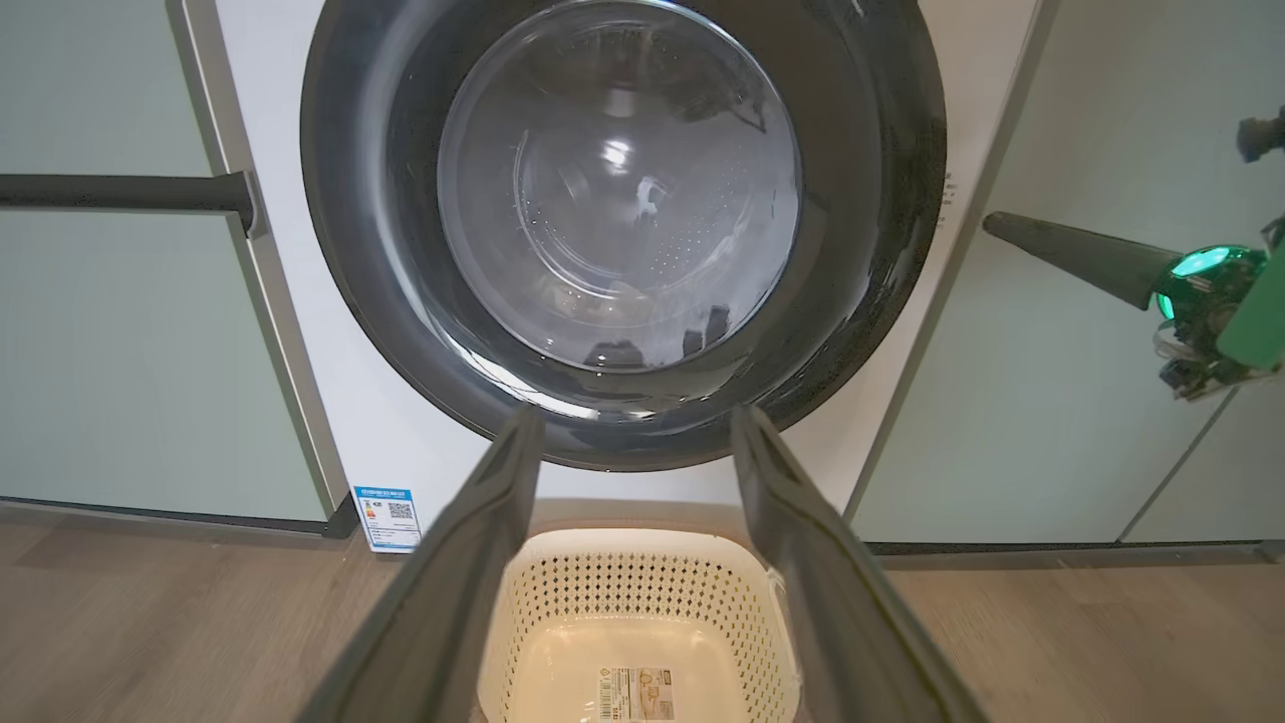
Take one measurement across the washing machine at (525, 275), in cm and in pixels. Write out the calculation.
Physical span: about 57.7 cm
Opposite edges: (283, 275), (939, 275)
Span in the image = 939 - 283 = 656 px
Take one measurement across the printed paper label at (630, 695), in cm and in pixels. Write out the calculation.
Physical span: about 7.4 cm
Opposite edges: (599, 695), (672, 695)
Span in the image = 672 - 599 = 73 px
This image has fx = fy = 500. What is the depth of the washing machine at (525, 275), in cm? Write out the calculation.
Distance from the camera = focal length * physical span / span in the image = 500 * 57.7 / 656 = 44.0 cm
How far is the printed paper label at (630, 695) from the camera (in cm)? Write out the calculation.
Distance from the camera = focal length * physical span / span in the image = 500 * 7.4 / 73 = 50.7 cm
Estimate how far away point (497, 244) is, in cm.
43.7
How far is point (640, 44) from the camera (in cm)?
35.2
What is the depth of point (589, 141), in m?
0.396
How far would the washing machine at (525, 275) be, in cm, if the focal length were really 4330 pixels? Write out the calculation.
Distance from the camera = focal length * physical span / span in the image = 4330 * 57.7 / 656 = 380.9 cm
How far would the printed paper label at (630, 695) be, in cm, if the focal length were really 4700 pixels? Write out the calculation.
Distance from the camera = focal length * physical span / span in the image = 4700 * 7.4 / 73 = 476.4 cm
